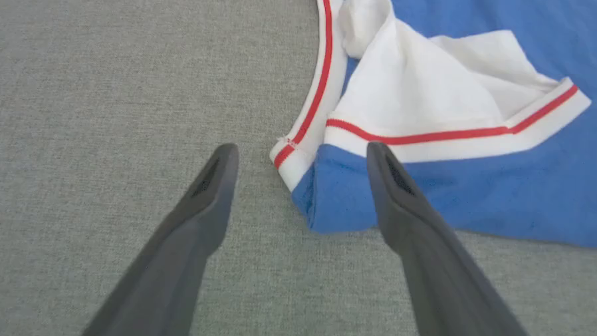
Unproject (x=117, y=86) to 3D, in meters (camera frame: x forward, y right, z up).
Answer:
(0.189, -0.111, 0.049)

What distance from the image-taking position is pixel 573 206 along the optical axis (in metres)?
0.164

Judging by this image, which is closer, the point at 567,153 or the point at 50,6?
the point at 567,153

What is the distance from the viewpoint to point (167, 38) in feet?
0.665

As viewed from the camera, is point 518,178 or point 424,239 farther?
point 518,178

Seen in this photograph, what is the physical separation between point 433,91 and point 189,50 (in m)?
0.149

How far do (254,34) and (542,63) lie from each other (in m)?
0.191

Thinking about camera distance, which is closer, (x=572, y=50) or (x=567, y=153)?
(x=567, y=153)

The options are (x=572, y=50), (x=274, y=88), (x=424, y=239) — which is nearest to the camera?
(x=424, y=239)

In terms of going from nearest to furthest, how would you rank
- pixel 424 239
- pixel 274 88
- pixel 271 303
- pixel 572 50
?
pixel 424 239
pixel 271 303
pixel 274 88
pixel 572 50

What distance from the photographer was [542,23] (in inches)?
8.66

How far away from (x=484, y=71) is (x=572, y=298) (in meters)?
0.126

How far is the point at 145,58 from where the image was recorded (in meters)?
0.197

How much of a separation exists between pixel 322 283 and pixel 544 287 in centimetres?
11.0

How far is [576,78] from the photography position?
20.2 centimetres

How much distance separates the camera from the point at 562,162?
0.557 ft

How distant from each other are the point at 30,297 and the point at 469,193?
0.696 ft

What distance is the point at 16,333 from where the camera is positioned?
145 mm

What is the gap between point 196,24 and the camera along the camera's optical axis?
0.679 feet

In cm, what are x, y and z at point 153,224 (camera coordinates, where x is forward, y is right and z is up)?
(16.2, -7.3, -2.8)

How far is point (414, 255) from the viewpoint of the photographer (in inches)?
2.91

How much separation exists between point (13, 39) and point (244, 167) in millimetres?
193

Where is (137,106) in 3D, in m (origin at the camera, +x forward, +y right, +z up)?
(0.184, -0.095, 0.037)
